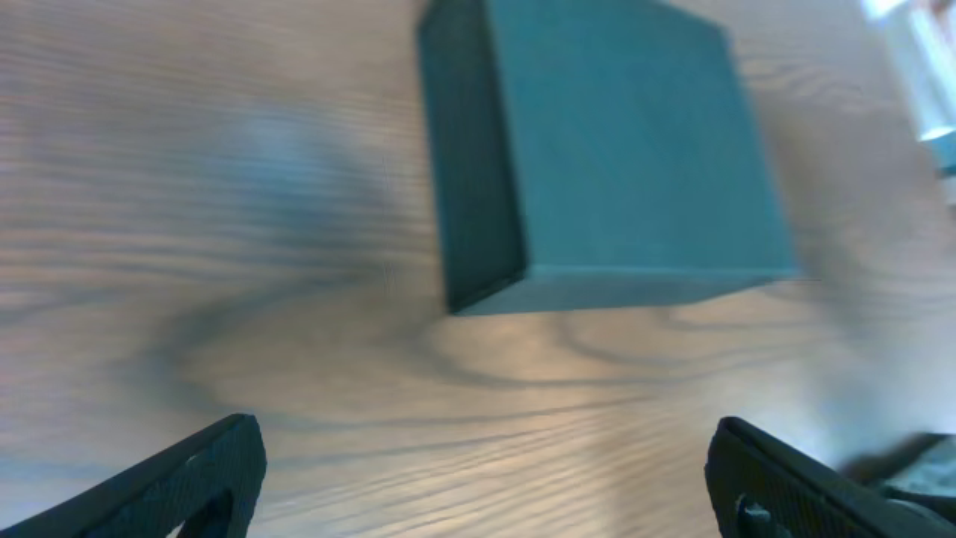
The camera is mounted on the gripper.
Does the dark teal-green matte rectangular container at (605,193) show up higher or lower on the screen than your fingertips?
The dark teal-green matte rectangular container at (605,193) is higher in the image.
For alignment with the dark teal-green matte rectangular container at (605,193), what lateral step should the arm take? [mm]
I'd say 57 mm to the right.
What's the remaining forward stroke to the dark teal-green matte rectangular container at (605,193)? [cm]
14.6 cm from the fingertips.
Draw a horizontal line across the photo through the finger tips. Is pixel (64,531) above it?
No.
